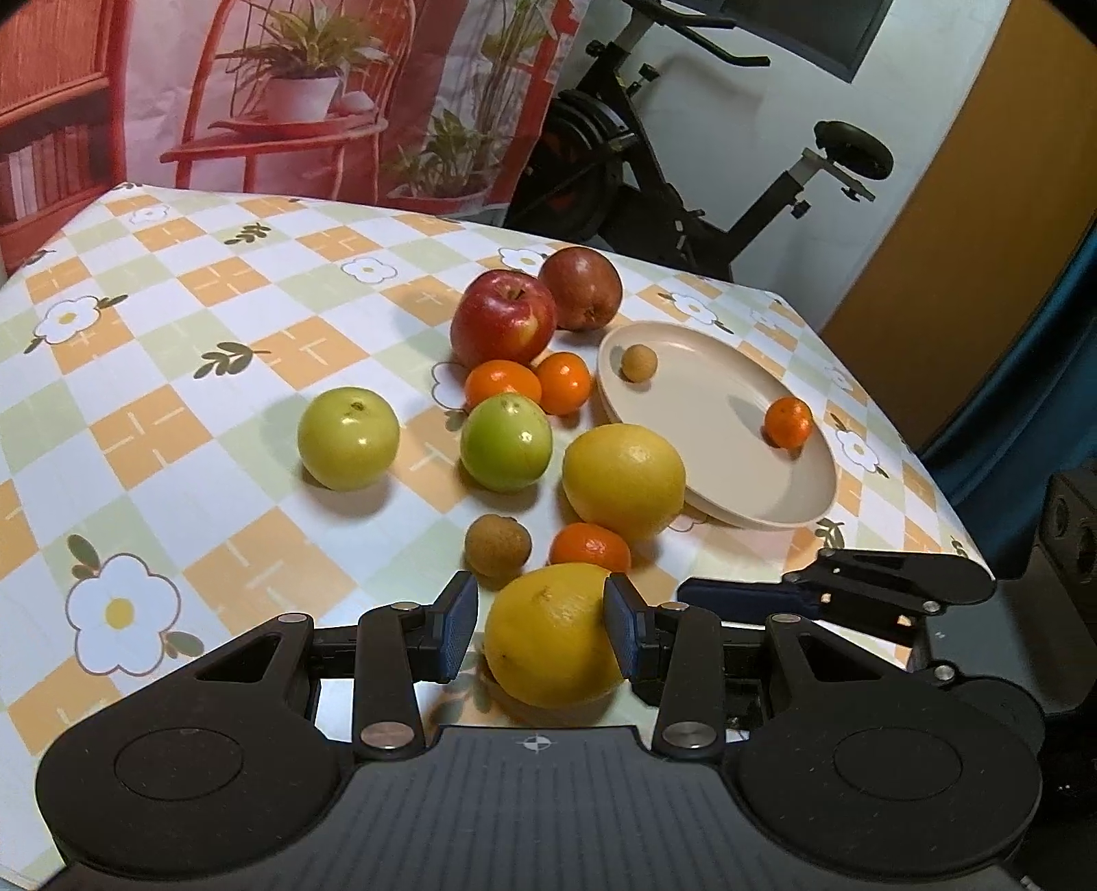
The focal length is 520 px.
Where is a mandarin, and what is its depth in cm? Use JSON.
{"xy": [589, 549], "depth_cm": 21.7}
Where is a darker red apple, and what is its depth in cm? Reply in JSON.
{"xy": [582, 288], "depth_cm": 34.8}
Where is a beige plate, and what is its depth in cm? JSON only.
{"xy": [719, 453], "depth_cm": 33.8}
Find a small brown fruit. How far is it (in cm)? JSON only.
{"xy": [498, 547], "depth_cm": 21.1}
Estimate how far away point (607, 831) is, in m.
0.044
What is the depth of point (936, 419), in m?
0.760
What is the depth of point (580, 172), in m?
1.215
